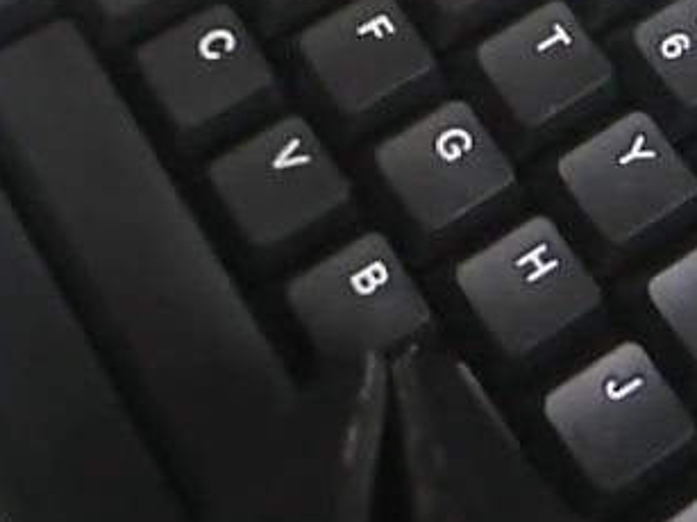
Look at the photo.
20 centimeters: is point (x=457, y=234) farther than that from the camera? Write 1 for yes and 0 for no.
0
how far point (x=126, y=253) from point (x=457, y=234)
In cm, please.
approximately 4 centimeters
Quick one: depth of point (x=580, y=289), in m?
approximately 0.14 meters
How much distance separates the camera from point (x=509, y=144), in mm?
approximately 145 millimeters
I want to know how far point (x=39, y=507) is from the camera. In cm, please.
approximately 14 centimeters
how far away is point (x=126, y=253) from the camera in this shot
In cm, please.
approximately 14 centimeters
